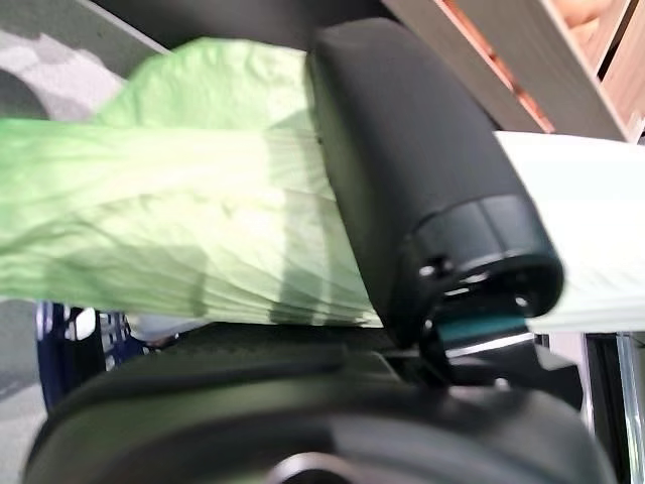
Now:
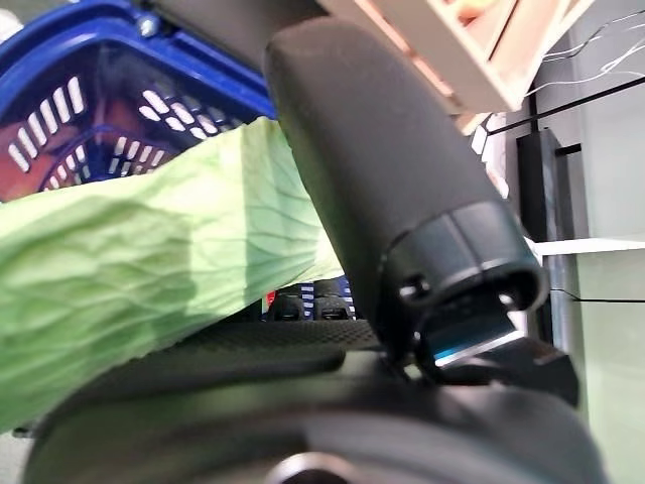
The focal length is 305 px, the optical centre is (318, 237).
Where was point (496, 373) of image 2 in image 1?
on the gripper
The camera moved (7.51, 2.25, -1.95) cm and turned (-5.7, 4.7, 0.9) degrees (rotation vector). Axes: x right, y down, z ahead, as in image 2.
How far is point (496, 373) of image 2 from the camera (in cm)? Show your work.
Match in image 1: it moves with the camera, so can't triangulate
Estimated depth ≈ 5.5 cm
